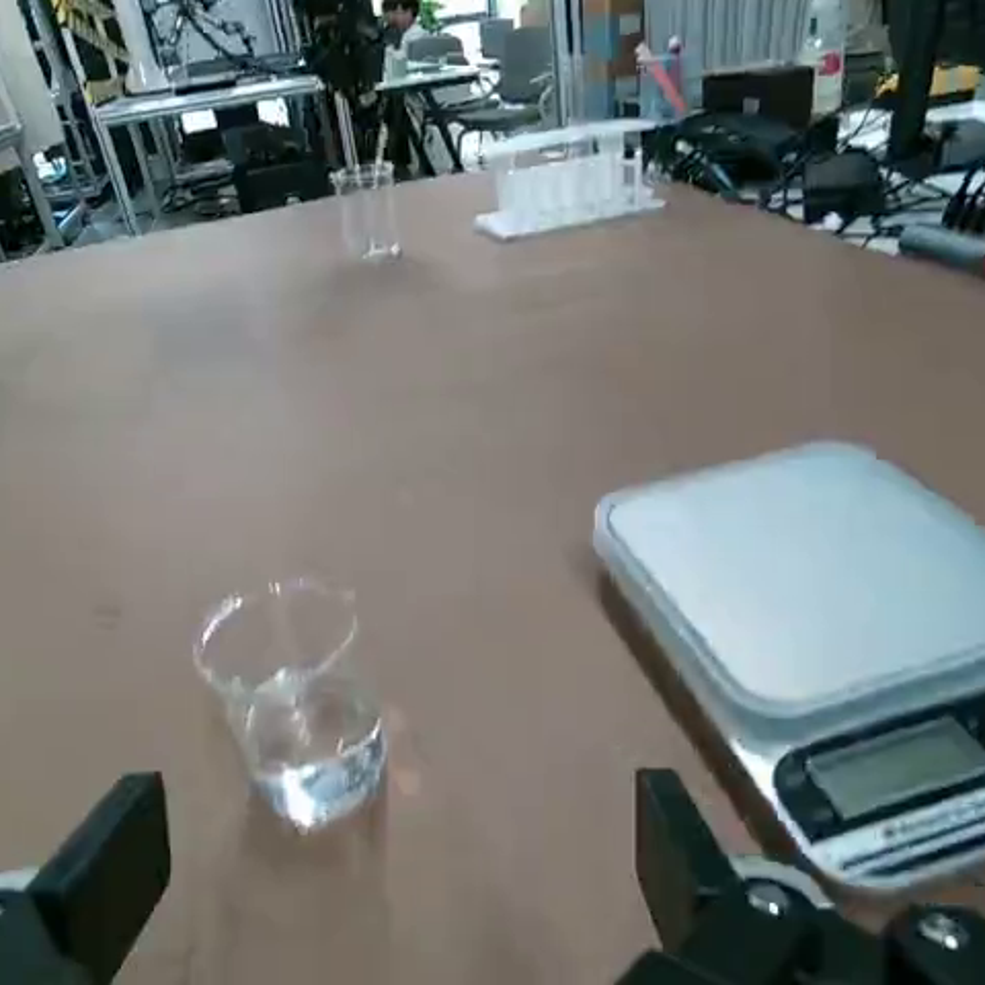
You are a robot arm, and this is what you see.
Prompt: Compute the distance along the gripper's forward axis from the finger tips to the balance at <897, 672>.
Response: 11.3 cm

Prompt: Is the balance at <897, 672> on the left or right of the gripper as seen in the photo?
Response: right

